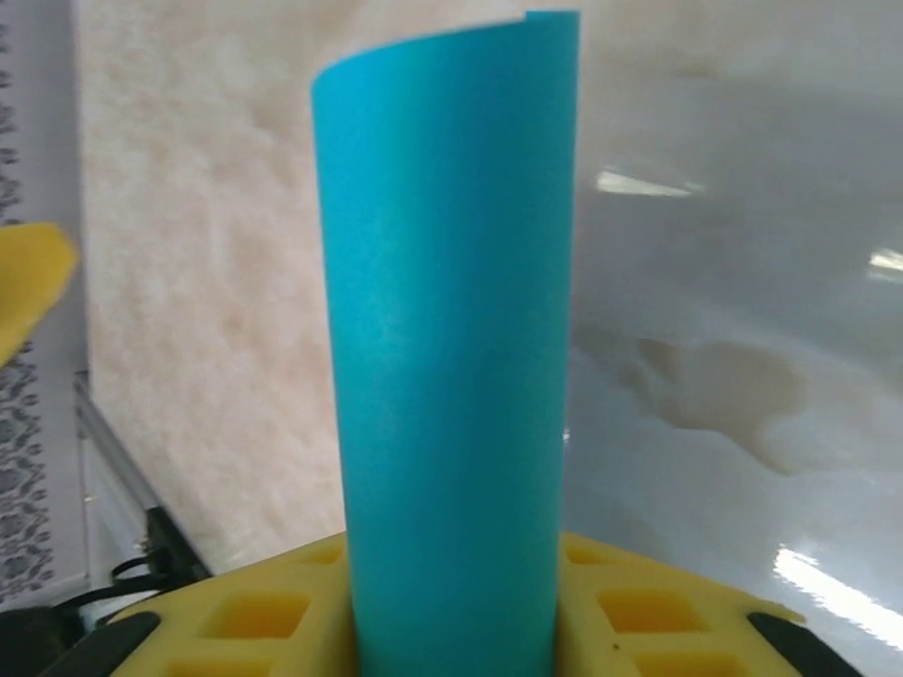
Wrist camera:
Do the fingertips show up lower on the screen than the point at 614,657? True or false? false
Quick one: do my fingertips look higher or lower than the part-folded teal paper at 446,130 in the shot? lower
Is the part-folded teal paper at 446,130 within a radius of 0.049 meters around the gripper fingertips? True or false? false
